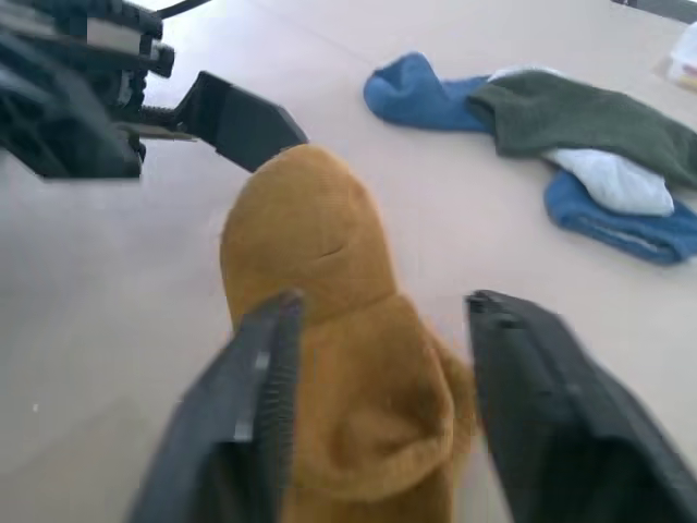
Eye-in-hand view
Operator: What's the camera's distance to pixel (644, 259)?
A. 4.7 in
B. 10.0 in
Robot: B
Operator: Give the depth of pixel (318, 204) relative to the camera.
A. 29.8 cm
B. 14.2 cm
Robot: B
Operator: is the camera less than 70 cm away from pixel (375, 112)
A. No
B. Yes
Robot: B
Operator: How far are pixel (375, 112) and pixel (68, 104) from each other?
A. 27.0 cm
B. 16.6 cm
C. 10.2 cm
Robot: A
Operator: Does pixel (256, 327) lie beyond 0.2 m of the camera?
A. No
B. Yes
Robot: A
